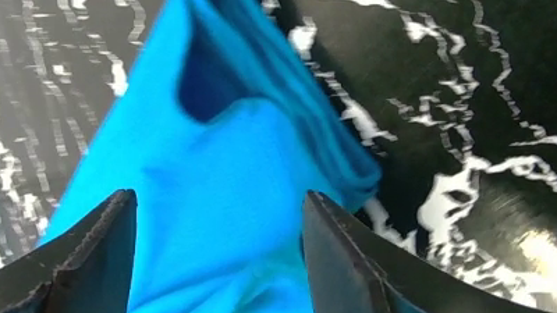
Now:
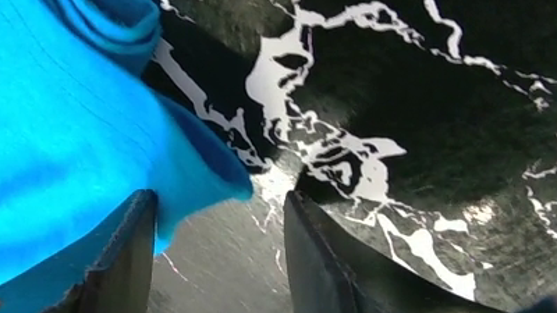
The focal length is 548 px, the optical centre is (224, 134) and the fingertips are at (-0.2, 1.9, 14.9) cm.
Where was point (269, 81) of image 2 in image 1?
[438, 211]
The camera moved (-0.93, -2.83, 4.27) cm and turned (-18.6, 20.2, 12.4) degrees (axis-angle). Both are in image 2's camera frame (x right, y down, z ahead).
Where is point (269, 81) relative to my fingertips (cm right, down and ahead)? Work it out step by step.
Match in image 1: (438, 211)
Lens distortion: small
Without the rotation = (438, 211) rotated by (18.6, -20.2, -12.4) degrees = (228, 7)
Disparity in y = 7 − 81 = -74 px
Pixels from centre = 7 − 134 = -127 px
Depth = (focal length × move down − pixels from centre × move ahead) / disparity = (548 × (-2.83) − (-127) × 4.27) / (-74) = (-1550.84 − (-542.29)) / (-74) = -1008.55 / (-74) = 13.6 cm
Right of the camera = (x − centre x) × depth / focal length = (269 − 224) × 13.6 / 548 = 1.1 cm
Down from the camera = (y − centre y) × depth / focal length = (81 − 134) × 13.6 / 548 = -1.3 cm
From the fingertips = (right, down, depth) − fingertips = (1.1, -1.3, 13.6) − (-0.2, 1.9, 14.9) = (1.3, -3.2, -1.3) cm
Between the fingers? no
